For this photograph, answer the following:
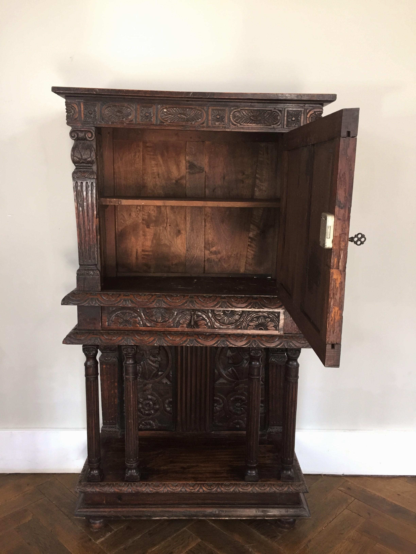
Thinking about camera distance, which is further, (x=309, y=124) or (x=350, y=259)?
(x=350, y=259)

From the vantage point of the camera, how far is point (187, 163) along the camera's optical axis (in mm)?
1730

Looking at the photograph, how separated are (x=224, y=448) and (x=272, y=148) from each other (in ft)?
4.32

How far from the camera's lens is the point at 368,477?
203cm

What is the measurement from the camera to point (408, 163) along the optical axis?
1.80 meters

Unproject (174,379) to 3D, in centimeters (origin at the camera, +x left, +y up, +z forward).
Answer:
(15, -47, 189)

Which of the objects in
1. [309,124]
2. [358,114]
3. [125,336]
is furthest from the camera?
[125,336]

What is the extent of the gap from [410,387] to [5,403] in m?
1.96

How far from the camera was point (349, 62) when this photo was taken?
172 centimetres

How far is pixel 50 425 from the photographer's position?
2012mm

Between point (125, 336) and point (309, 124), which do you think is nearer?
point (309, 124)

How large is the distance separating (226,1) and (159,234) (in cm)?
98

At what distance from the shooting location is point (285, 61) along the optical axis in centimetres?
171

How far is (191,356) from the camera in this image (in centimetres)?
185

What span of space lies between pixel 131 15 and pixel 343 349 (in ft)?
5.66

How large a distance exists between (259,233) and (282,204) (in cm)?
23

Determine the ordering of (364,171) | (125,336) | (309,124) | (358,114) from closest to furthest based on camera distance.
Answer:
(358,114) < (309,124) < (125,336) < (364,171)

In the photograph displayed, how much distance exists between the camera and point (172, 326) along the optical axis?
1.51 metres

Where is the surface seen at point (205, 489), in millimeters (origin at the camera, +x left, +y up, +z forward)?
(11, -839, 1625)

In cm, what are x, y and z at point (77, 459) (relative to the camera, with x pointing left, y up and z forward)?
(64, -89, 202)

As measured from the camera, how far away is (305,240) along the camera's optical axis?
1170 mm

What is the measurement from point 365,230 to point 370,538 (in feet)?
4.18

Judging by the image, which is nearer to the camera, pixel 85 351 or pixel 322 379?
pixel 85 351
